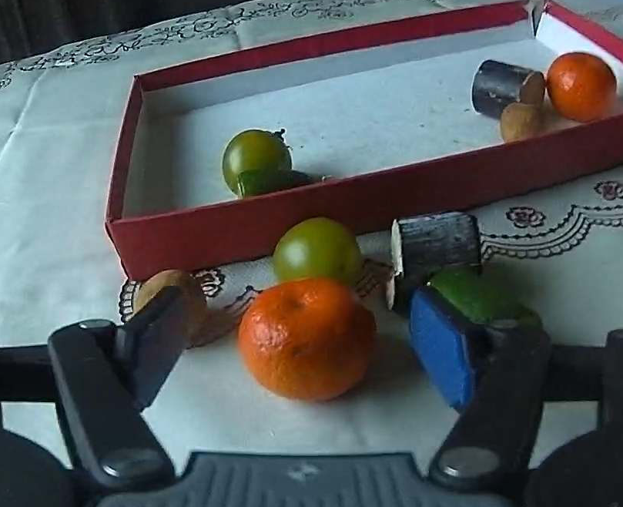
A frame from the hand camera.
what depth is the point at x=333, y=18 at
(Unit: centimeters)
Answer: 53.0 cm
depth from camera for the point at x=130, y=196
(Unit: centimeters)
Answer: 28.6 cm
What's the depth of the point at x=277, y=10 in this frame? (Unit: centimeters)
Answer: 58.5 cm
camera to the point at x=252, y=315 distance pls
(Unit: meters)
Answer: 0.191 m
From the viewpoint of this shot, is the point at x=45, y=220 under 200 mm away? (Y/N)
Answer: N
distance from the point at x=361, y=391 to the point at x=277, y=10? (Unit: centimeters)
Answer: 50.1 cm
